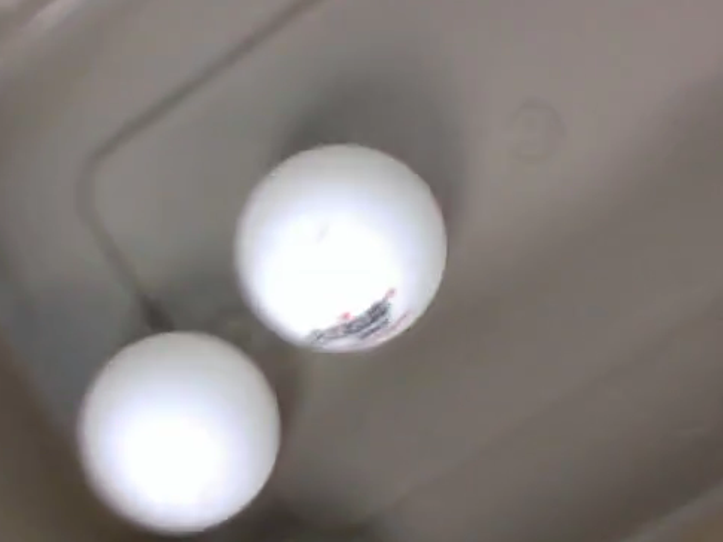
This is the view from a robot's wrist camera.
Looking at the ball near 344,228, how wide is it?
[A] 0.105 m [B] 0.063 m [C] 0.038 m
[C]
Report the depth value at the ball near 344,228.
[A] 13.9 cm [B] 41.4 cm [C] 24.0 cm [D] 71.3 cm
[C]
